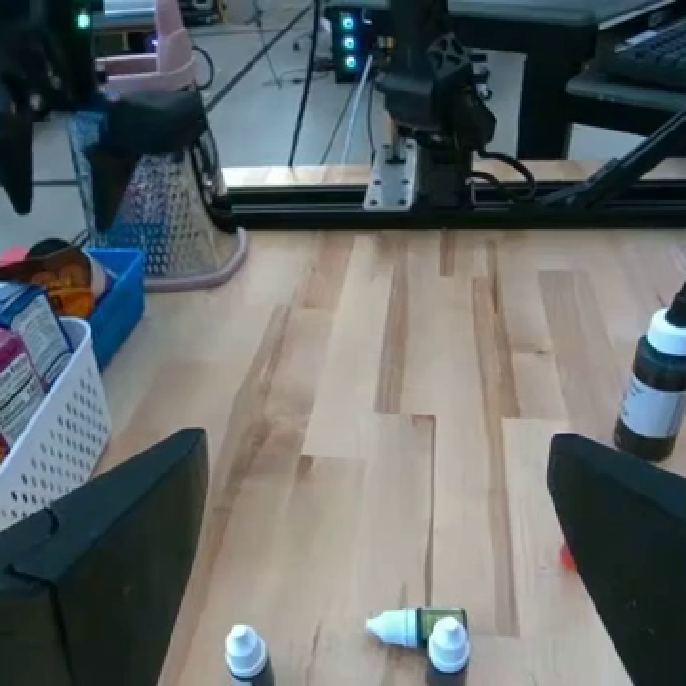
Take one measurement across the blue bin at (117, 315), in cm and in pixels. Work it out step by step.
Actual size: about 9.2 cm
Edges: (115, 248), (115, 351)
Apparent size = 351 - 248 = 103 px
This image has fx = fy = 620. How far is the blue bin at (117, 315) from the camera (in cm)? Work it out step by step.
Depth = focal length * actual size / apparent size = 620 * 9.2 / 103 = 55.4 cm
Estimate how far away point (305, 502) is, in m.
0.38
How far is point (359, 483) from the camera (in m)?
0.39
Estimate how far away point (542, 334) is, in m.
0.49
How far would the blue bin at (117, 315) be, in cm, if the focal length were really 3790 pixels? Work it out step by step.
Depth = focal length * actual size / apparent size = 3790 * 9.2 / 103 = 338.5 cm
